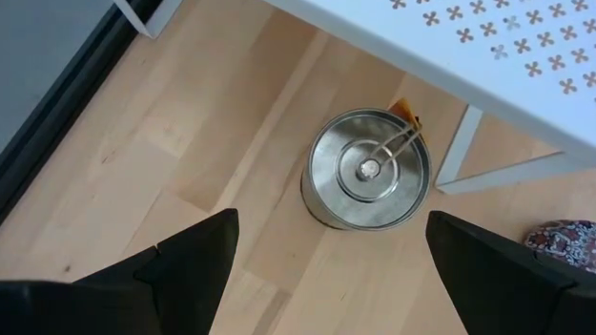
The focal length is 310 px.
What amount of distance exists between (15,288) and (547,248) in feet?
1.023

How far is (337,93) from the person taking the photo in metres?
0.293

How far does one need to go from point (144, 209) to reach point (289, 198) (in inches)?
4.94

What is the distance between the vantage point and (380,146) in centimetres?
19.7

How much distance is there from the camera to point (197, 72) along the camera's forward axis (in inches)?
11.49

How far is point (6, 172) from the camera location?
258 millimetres

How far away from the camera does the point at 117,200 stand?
10.53 inches

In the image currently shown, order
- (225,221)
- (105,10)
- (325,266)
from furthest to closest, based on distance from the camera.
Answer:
(105,10) → (325,266) → (225,221)

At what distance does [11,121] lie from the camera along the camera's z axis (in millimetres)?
268

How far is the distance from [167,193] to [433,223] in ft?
0.762

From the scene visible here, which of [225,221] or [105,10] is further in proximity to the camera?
[105,10]

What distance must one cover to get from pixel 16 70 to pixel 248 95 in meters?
0.206

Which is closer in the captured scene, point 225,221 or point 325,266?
point 225,221

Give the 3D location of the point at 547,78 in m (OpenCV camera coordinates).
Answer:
(0.108, -0.038, 0.131)

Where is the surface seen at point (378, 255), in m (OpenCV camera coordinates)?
(0.070, 0.077, 0.268)

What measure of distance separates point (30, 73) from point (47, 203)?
0.118 m

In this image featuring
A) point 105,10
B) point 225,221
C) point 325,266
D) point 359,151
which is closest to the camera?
point 225,221

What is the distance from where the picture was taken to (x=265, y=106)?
0.947ft

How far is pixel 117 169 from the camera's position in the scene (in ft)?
0.893

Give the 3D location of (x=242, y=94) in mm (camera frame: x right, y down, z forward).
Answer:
(-52, -68, 290)

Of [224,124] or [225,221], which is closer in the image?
[225,221]

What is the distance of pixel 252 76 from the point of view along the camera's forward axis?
0.293m

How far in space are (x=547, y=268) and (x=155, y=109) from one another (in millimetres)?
296
